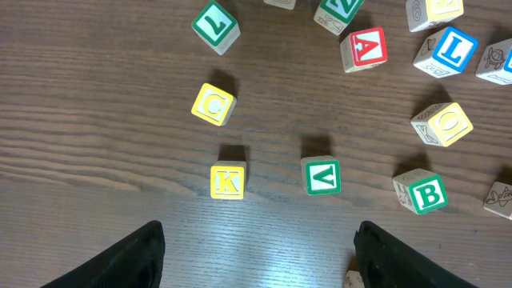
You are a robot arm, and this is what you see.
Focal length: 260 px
**Sweeping across the picture rightward, which of the block at (449, 48) or the yellow cube at (214, 105) gets touched last?**
the block

**Turning the photo upside down by spinning it 180 degrees, on which side would the block at (449, 48) appear, left or right?**
left

